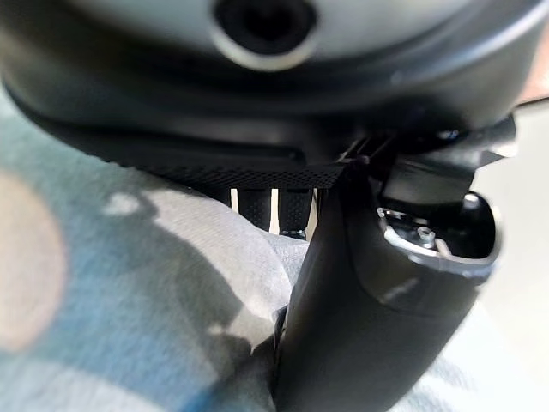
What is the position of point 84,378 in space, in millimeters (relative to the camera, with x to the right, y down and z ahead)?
(-58, 46, 74)

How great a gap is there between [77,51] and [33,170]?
0.214ft

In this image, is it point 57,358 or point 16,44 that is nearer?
point 16,44

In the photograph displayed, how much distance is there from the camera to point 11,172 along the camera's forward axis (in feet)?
0.276

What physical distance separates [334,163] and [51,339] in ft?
0.296

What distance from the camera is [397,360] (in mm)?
73

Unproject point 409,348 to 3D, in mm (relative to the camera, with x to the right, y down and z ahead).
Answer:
(32, 35, 69)

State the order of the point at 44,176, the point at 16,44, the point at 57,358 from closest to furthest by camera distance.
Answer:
the point at 16,44 → the point at 57,358 → the point at 44,176

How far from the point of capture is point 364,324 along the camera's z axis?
69mm

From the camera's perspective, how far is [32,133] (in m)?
0.089

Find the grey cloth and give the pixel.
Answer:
(129, 283)

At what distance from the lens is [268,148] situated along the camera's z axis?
61 mm

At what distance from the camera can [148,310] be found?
8.6cm

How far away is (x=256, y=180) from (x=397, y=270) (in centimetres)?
5.4

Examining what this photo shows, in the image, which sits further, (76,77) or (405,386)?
(405,386)

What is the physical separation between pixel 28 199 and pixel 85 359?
0.179ft

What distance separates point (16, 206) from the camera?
3.20 inches

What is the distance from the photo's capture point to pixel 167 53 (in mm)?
47
